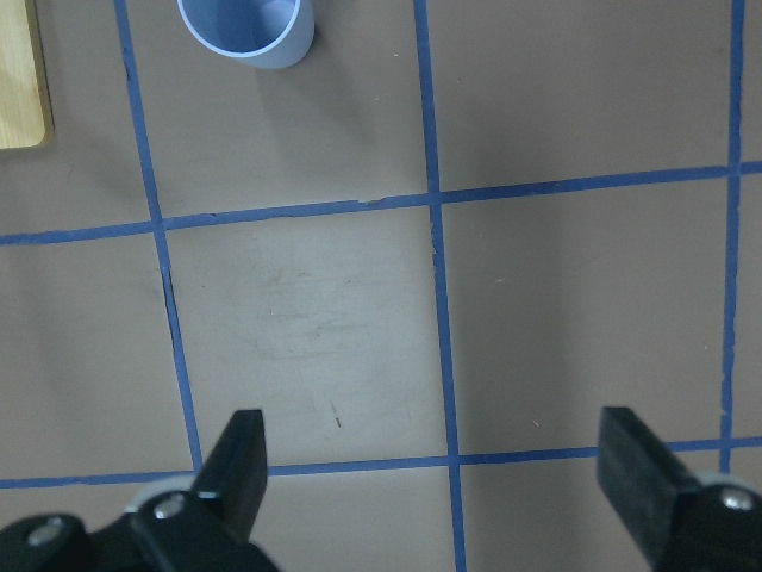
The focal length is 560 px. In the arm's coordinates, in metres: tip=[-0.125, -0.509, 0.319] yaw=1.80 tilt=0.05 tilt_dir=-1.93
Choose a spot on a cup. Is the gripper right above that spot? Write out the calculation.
Cup: at (263, 29)
Where the gripper would land: (427, 263)
Offset right in the picture ≈ -0.127 m
Offset up in the picture ≈ 0.188 m
Picture right, in the arm's axes = (cos(yaw), sin(yaw)) = (cos(1.80), sin(1.80)) = (-0.227, 0.974)
Picture up, in the arm's axes = (-sin(yaw), cos(yaw)) = (-0.974, -0.227)
Move = offset right * picture right + offset up * picture up = -0.127 * (-0.227, 0.974) + 0.188 * (-0.974, -0.227) = (-0.154, -0.166) m
Goal = tip + move = (-0.125, -0.509) + (-0.154, -0.166) = (-0.279, -0.675) m
Length of the move = sqrt((-0.154)^2 + (-0.166)^2) = 0.226 m
Lined up (within 0.02 m)? 0.226 >= 0.02, so no
